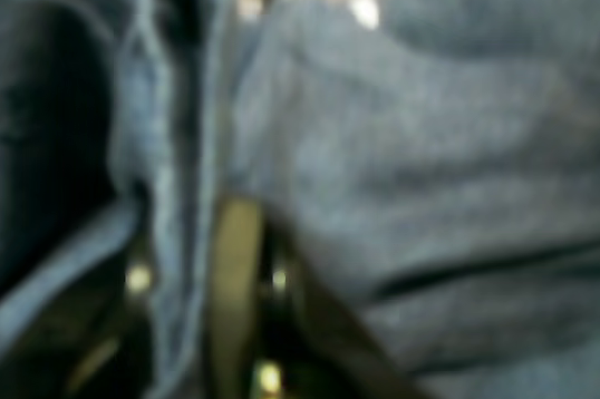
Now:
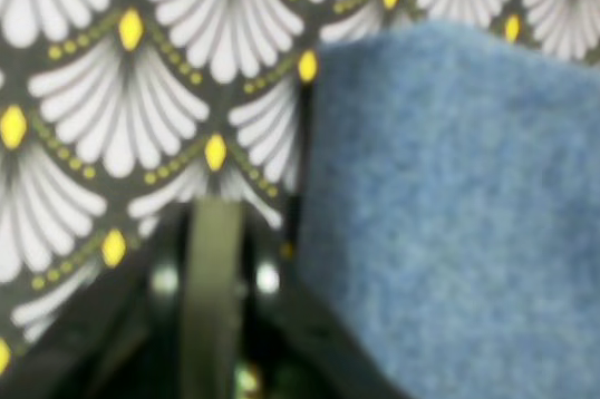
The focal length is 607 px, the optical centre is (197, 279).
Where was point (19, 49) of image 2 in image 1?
out of view
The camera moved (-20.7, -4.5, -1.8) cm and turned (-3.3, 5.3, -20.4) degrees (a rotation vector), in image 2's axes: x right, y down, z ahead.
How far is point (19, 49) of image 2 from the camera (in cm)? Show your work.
In image 1: out of view, so can't triangulate
Depth by eye ≈ 10.5 cm
